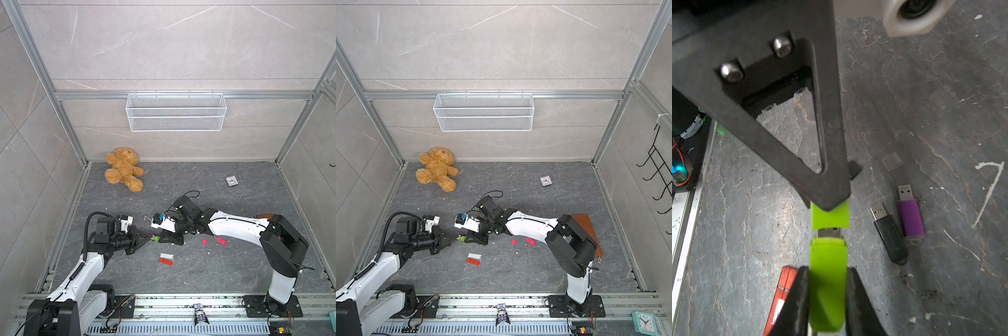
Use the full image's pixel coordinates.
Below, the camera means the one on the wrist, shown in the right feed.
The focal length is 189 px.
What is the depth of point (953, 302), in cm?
15.4
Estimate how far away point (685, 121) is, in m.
0.249
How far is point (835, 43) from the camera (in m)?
0.076
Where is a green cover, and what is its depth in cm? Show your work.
Position in the image: (829, 216)
Edges: (811, 216), (848, 214)
Span in the image = √((848 − 811)² + (216 − 214)²) = 37 px
True span ≈ 1.8 cm
Distance from the camera = focal length × true span ÷ span in the image = 189 × 1.8 ÷ 37 = 9.2 cm
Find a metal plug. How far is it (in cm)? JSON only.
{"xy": [829, 232], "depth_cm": 9.1}
